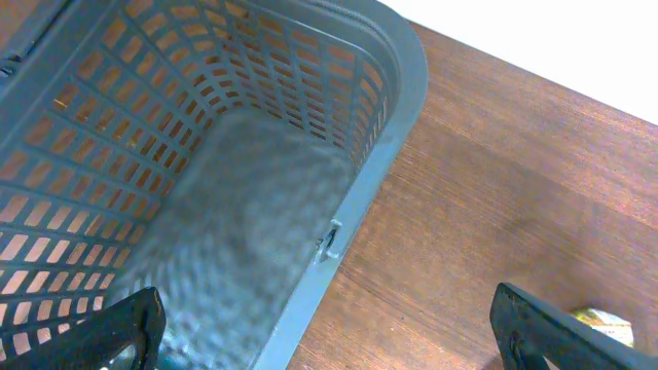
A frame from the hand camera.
[request] What is the distance between the camera and the point at (115,323)?
A) 4.1 cm
B) 2.2 cm
C) 7.5 cm
[reply] C
[request] Could you estimate how far the point at (112,69) is from the camera?
A) 82.7 cm
B) 19.7 cm
C) 51.3 cm
D) 31.8 cm
[reply] D
[request] What's the distance to the point at (410,42) from the camera position?
A) 10.6 cm
B) 2.4 cm
C) 22.5 cm
D) 5.0 cm
[reply] C
